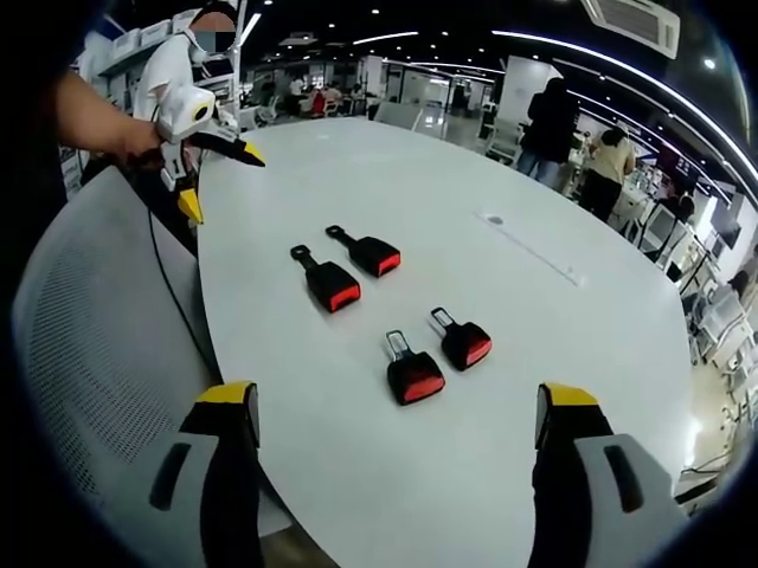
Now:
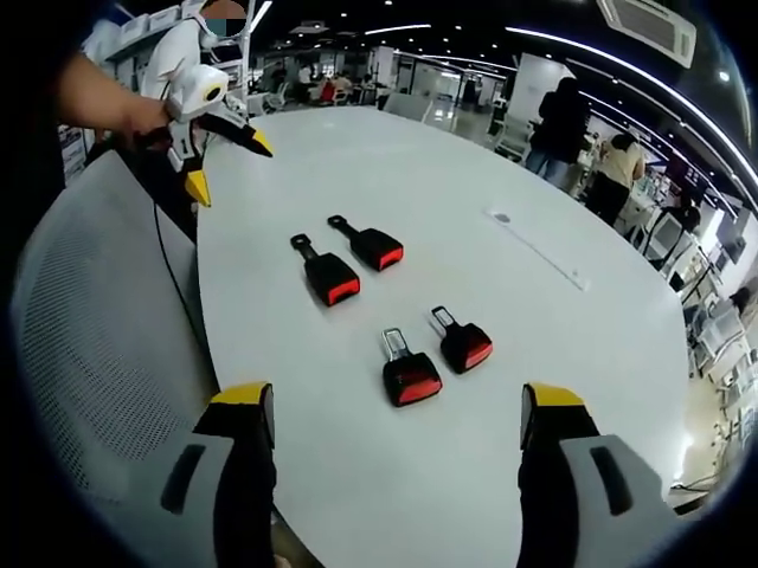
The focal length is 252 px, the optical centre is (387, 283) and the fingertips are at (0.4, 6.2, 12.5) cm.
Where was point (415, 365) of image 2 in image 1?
[417, 364]
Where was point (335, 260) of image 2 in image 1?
[335, 269]
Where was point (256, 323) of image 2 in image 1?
[260, 332]
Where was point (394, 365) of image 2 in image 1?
[398, 365]
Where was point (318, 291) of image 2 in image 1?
[319, 299]
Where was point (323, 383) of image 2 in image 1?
[329, 387]
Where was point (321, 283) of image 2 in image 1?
[323, 290]
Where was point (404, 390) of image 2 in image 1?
[408, 389]
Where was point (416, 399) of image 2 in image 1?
[420, 397]
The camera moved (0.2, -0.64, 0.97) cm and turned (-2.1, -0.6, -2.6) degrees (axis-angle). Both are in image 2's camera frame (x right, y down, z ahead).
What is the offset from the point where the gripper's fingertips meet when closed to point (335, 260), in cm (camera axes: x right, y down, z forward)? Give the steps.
Match in image 1: (335, 269)
Lens distortion: small
Corrected for the turn = (335, 269) rotated by (2.1, 0.6, 2.6) degrees = (338, 257)
Parallax in x = 338 − 335 = 3 px, too small to triangulate
Estimated depth ≈ 33.8 cm
Right of the camera = (x − centre x) × depth / focal length = (335 − 387) × 33.8 / 252 = -7.0 cm
Down from the camera = (y − centre y) × depth / focal length = (260 − 283) × 33.8 / 252 = -3.1 cm
Offset = (right, down, depth) − fingertips = (-7.0, -3.1, 33.8) − (0.4, 6.2, 12.5) = (-7.4, -9.3, 21.3) cm
Between the fingers? no
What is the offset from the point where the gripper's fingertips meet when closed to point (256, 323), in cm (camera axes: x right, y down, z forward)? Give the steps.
Match in image 1: (260, 332)
Lens distortion: too large to triangulate
Estimated depth ≈ 28.2 cm
Right of the camera ≈ -16.3 cm
Down from the camera ≈ 5.0 cm
Offset = (right, down, depth) − fingertips = (-16.3, 5.0, 28.2) − (0.4, 6.2, 12.5) = (-16.7, -1.2, 15.7) cm
Between the fingers? no
